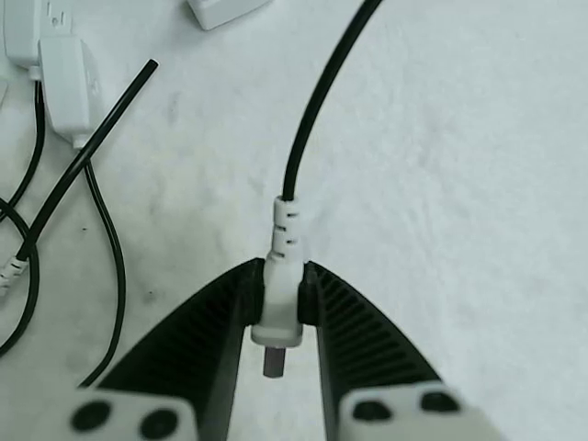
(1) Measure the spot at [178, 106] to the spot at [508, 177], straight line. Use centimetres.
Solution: 17.9 centimeters
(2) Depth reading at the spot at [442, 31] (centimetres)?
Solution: 23.3 centimeters
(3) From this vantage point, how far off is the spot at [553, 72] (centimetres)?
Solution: 22.4 centimeters
